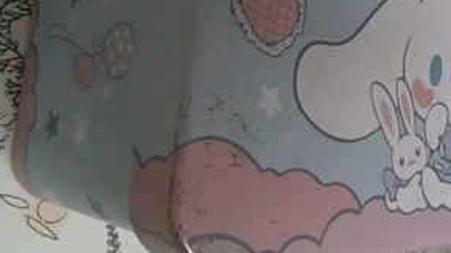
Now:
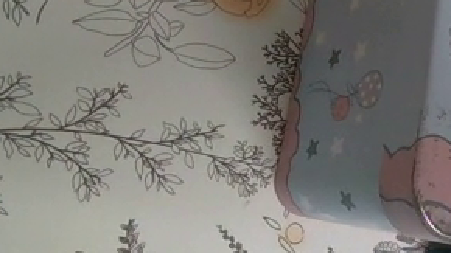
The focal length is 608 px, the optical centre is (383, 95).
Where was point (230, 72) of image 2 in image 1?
out of view
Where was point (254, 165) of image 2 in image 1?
out of view
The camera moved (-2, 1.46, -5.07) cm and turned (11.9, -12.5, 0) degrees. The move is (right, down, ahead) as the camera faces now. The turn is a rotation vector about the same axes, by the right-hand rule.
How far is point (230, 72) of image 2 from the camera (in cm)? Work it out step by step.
Same point in image 1: out of view, so can't triangulate
Depth by eye ≈ 20.3 cm
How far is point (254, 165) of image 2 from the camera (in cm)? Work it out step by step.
Same point in image 1: out of view, so can't triangulate
Depth by eye ≈ 20.4 cm
